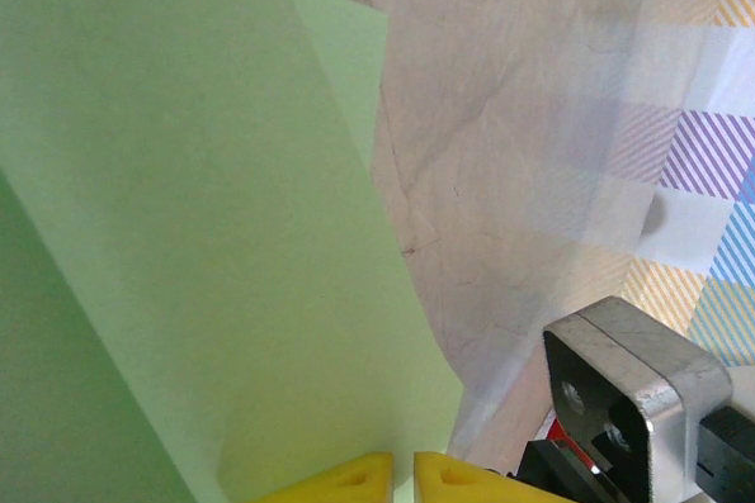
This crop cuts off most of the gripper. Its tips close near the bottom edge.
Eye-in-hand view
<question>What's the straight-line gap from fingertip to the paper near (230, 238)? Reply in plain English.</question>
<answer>Measured from the fingertips, the paper near (230, 238) is 5.3 cm away.</answer>
